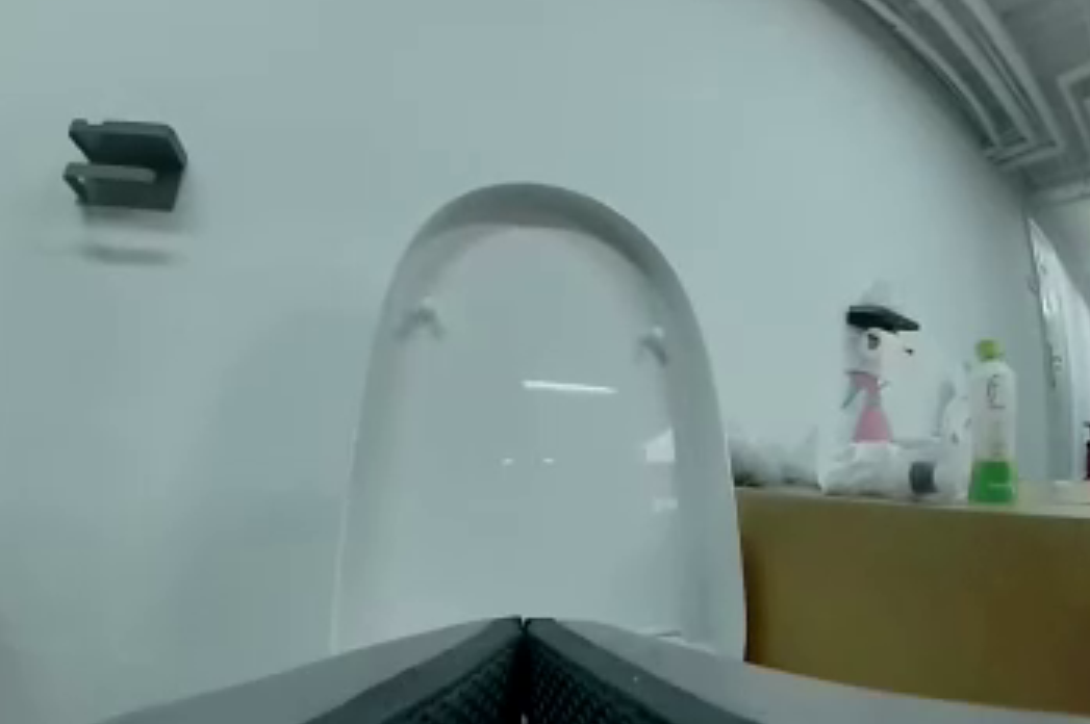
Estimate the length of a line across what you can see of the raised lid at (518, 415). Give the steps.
Actual size ≈ 38.4 cm
Edges: (360, 413), (719, 419)
Apparent size = √((719 - 360)² + (419 - 413)²) = 359 px
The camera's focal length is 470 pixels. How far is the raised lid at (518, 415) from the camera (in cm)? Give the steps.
Depth = focal length × actual size / apparent size = 470 × 38.4 / 359 = 50.3 cm
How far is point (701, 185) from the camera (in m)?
1.059
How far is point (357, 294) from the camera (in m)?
0.738
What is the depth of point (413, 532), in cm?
43.0
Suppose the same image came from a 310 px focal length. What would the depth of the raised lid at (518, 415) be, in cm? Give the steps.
Depth = focal length × actual size / apparent size = 310 × 38.4 / 359 = 33.2 cm
